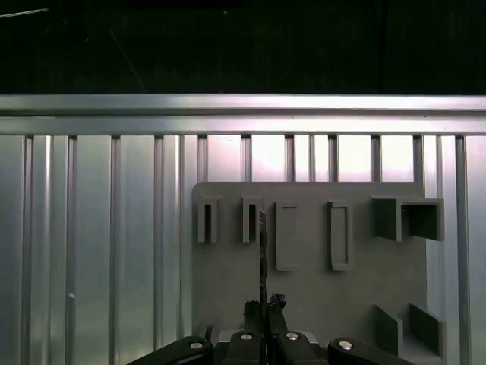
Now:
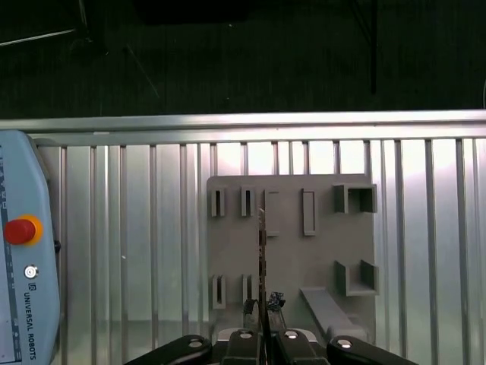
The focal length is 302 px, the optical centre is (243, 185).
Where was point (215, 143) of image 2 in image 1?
[205, 135]
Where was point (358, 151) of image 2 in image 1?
[405, 151]
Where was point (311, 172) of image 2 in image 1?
[340, 178]
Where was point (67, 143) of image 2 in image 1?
out of view
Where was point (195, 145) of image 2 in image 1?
[177, 138]
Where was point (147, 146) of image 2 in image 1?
[108, 137]
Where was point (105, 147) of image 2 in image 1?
[47, 137]
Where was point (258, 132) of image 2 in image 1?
[267, 121]
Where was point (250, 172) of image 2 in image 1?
[254, 178]
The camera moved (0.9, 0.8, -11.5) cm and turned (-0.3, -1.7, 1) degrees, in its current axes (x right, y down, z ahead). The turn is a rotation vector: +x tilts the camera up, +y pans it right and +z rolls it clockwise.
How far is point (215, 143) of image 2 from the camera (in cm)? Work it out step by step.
Same point in image 1: (205, 135)
Lens distortion: small
Corrected for the turn = (205, 135) rotated by (0.3, 1.7, -1) degrees = (213, 134)
Disparity in y = 134 - 143 = -9 px, too small to triangulate
Estimated depth ≈ 38.9 cm
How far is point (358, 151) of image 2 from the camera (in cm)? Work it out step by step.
Same point in image 1: (405, 151)
Lens distortion: small
Corrected for the turn = (405, 151) rotated by (0.3, 1.7, -1) degrees = (416, 146)
Disparity in x = 416 - 358 = 58 px
Pixels from centre = 416 - 243 = 173 px
Depth = (focal length × move right - pixels from centre × move ahead) / disparity = (302 × 0.9 - 173 × (-11.5)) / 58 = (271.8 - (-1989.5)) / 58 = 2261.3 / 58 = 39.0 cm
